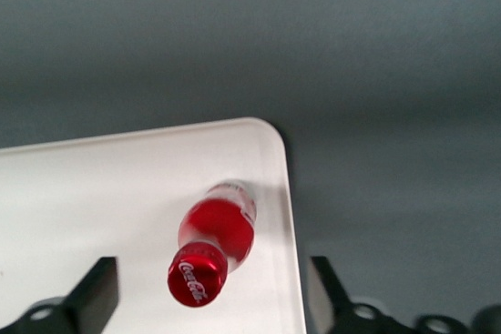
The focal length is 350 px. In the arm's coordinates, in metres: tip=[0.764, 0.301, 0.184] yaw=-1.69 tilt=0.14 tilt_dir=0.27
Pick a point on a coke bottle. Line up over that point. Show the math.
Coke bottle: at (211, 240)
Going straight down, the gripper lands at: (226, 220)
Gap right in the picture ≈ -0.008 m
Gap up in the picture ≈ -0.008 m
Picture right, in the arm's axes = (cos(yaw), sin(yaw)) = (cos(-1.69), sin(-1.69)) = (-0.119, -0.993)
Picture up, in the arm's axes = (-sin(yaw), cos(yaw)) = (0.993, -0.119)
Move = gap right × picture right + gap up × picture up = -0.008 × (-0.119, -0.993) + (-0.008) × (0.993, -0.119) = (-0.007, 0.009) m
Target = tip + move = (0.764, 0.301) + (-0.007, 0.009) = (0.757, 0.310) m
Length of the move = √((-0.007)² + 0.009²) = 0.011 m
Lined up already (within 0.02 m)? 0.011 < 0.02, so yes
